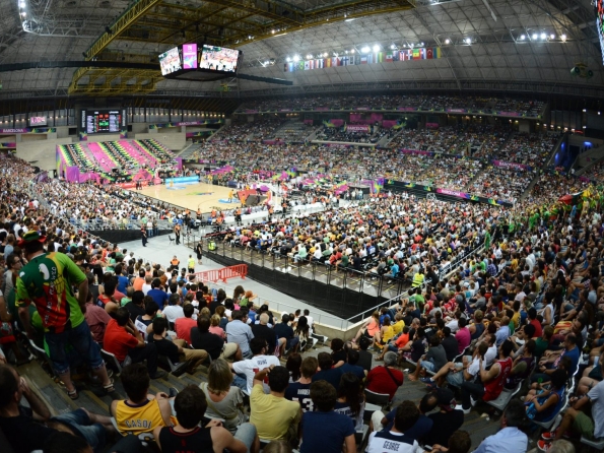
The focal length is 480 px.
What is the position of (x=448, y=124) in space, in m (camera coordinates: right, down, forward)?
(15.08, -10.60, 51.01)

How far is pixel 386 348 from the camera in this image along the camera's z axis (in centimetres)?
868

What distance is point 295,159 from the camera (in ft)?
175

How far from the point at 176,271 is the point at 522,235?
13.9m

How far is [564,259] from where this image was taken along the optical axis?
13.0 meters

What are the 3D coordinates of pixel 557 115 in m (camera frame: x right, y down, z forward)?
(21.99, -9.61, 43.20)

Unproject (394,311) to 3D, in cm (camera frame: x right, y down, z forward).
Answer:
(231, 214, 1227)

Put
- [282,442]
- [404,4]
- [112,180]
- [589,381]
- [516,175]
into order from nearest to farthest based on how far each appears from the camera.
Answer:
1. [282,442]
2. [589,381]
3. [404,4]
4. [516,175]
5. [112,180]

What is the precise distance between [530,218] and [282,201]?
17.4 meters

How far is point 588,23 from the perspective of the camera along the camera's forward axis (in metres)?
29.7

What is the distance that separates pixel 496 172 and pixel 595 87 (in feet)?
29.6

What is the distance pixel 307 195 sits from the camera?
39.3 meters

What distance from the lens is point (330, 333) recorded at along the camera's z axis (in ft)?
40.9

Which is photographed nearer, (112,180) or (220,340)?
(220,340)

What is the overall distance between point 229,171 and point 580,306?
152ft

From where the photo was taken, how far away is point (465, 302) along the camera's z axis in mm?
10968

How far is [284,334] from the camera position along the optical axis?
784 cm

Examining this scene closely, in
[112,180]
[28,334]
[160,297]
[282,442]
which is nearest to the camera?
[282,442]

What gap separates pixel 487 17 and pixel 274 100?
3535 centimetres

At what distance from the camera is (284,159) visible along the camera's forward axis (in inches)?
2123

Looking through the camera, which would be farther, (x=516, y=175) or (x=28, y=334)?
(x=516, y=175)

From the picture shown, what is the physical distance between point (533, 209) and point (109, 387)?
913 inches
